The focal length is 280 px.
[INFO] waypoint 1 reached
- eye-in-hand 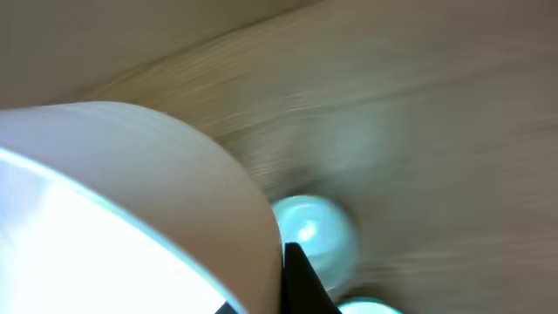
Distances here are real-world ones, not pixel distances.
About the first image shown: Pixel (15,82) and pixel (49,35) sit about 0.136 m from each other.
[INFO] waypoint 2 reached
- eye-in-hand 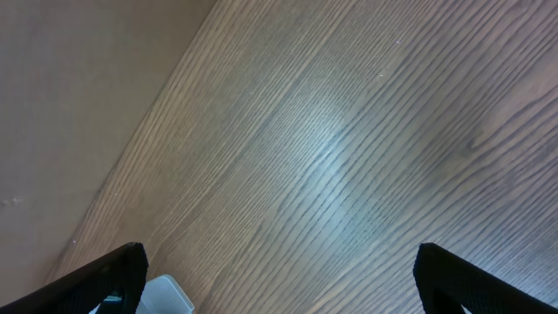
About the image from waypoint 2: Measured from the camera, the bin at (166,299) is 0.438 m away.
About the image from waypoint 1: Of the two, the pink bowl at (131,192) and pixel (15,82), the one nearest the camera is the pink bowl at (131,192).
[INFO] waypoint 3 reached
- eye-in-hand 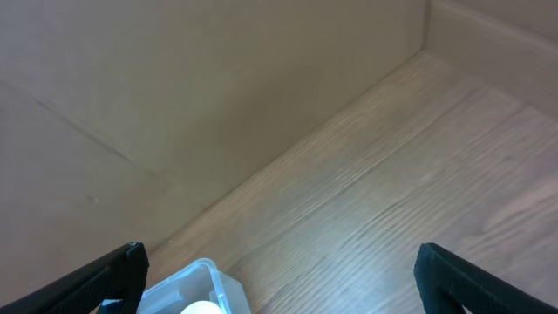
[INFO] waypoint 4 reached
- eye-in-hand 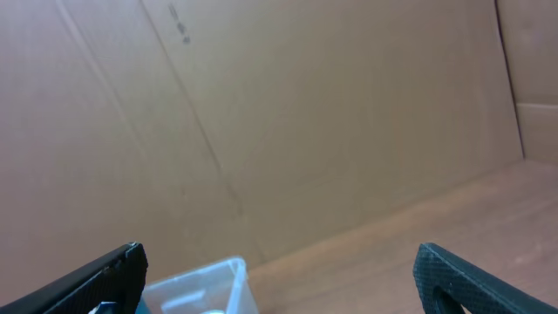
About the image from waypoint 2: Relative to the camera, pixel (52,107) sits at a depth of 0.330 m.
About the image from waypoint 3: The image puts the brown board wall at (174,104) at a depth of 0.467 m.
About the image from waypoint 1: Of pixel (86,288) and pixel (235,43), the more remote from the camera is pixel (235,43).
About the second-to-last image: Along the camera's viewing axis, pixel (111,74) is 0.387 m out.
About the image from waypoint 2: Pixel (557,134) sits 0.282 m from the camera.
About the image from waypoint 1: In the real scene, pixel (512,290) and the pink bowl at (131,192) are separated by 0.438 m, point to point.
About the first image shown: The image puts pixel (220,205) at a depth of 0.070 m.
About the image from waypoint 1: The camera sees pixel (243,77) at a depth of 0.428 m.
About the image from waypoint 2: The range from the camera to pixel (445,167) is 0.316 m.
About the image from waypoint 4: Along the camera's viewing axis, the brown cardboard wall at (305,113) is 0.613 m out.
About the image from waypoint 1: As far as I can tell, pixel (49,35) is 0.362 m from the camera.
